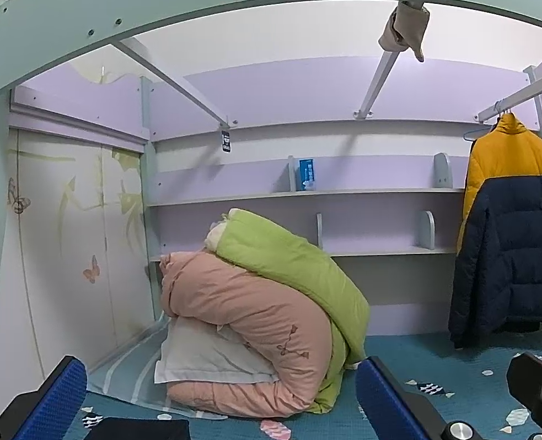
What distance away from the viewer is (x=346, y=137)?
4.493 feet

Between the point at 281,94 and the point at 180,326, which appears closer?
the point at 180,326

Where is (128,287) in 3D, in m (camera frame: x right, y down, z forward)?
(-0.557, 0.261, 1.227)

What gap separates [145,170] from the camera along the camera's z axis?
140.7cm

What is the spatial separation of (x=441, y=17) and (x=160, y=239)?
1.710 meters

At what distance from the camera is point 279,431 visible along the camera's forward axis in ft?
2.460

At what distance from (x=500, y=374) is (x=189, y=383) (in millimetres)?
1035

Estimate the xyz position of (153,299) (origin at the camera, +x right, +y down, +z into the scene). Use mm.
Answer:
(-527, 352, 1422)

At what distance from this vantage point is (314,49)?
4.379 feet

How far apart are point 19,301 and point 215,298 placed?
21.13 inches

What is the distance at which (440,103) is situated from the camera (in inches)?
49.50

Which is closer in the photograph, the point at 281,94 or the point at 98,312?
the point at 98,312

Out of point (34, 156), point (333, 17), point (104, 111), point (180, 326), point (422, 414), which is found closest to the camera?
point (422, 414)

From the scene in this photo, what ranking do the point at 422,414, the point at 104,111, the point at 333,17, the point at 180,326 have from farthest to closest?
the point at 333,17, the point at 104,111, the point at 180,326, the point at 422,414

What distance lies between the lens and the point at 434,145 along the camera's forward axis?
131.2 centimetres

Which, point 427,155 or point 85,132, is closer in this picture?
point 85,132

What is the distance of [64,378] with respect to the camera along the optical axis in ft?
0.276

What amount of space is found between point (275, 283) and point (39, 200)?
2.326ft

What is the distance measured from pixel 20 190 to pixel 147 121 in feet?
2.579

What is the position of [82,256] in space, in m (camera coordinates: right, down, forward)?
(-0.606, 0.108, 0.967)

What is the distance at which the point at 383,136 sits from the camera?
1.346 m

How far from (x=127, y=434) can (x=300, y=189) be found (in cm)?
103.0

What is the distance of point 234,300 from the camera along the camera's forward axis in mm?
874
